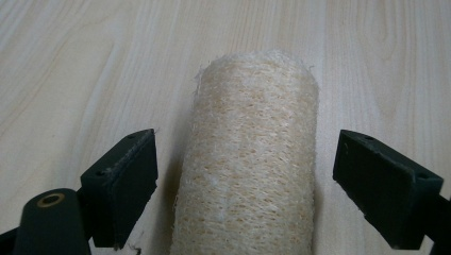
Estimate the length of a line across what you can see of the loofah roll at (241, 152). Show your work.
True size ≈ 4.3 cm
Endpoints: (186, 151), (313, 155)
Size in the image = √((313 − 186)² + (155 − 151)²) = 127 px
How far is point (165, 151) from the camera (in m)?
0.116
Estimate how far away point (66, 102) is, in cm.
12.2
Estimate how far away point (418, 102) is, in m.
0.130
